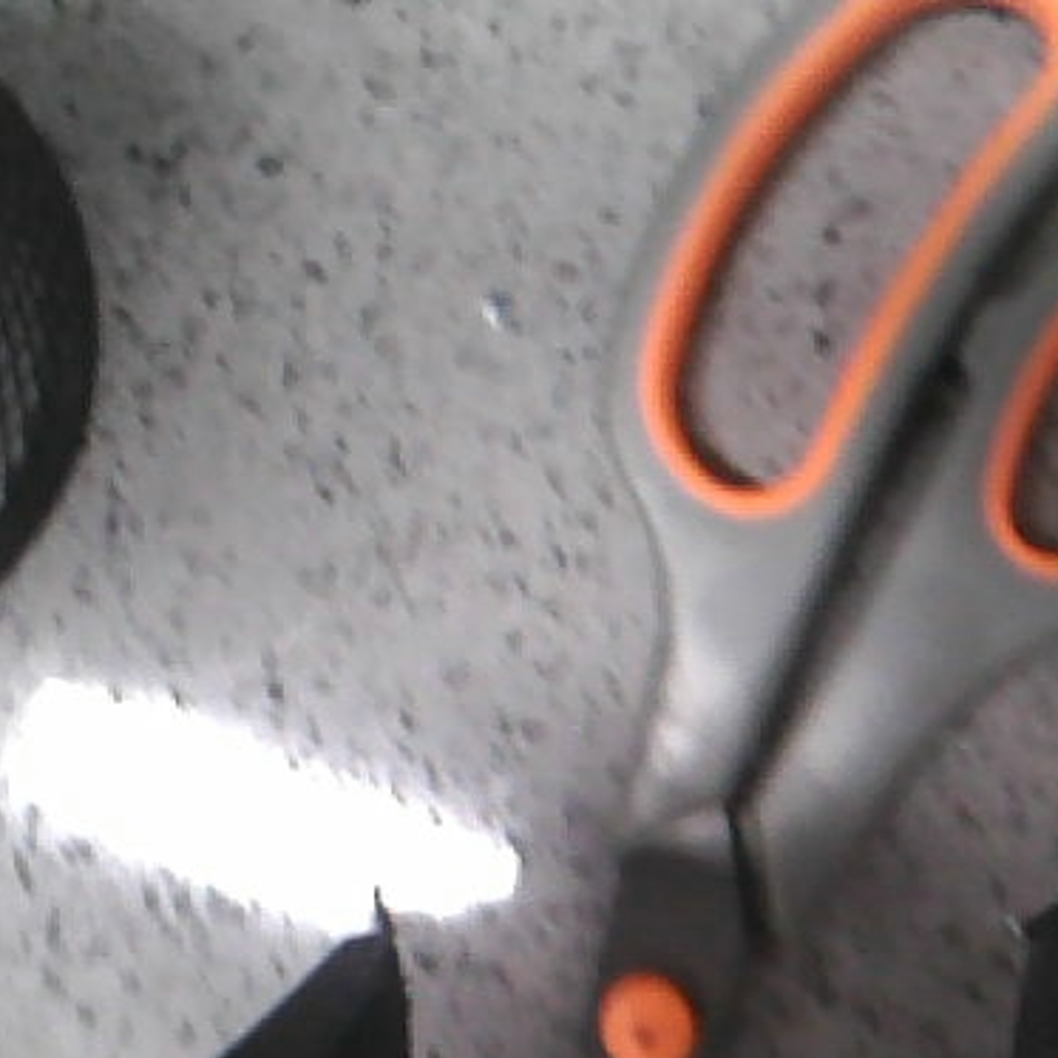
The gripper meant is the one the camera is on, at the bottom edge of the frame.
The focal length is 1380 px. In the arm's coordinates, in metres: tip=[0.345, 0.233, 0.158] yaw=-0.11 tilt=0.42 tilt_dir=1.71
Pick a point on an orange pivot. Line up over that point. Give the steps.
Orange pivot: at (648, 1022)
Going straight down, the gripper lands at: (763, 961)
Error right in the picture ~ -0.011 m
Error up in the picture ~ -0.005 m
Picture right, in the arm's axes = (cos(yaw), sin(yaw)) = (cos(-0.11), sin(-0.11)) = (0.994, -0.110)
Picture up, in the arm's axes = (-sin(yaw), cos(yaw)) = (0.110, 0.994)
Move = error right * picture right + error up * picture up = -0.011 * (0.994, -0.110) + (-0.005) * (0.110, 0.994) = (-0.011, -0.004) m
Goal = tip + move = (0.345, 0.233) + (-0.011, -0.004) = (0.334, 0.229) m
Length of the move = sqrt((-0.011)**2 + (-0.004)**2) = 0.012 m
Lined up before moving (within 0.02 m)? 0.012 < 0.02, so yes
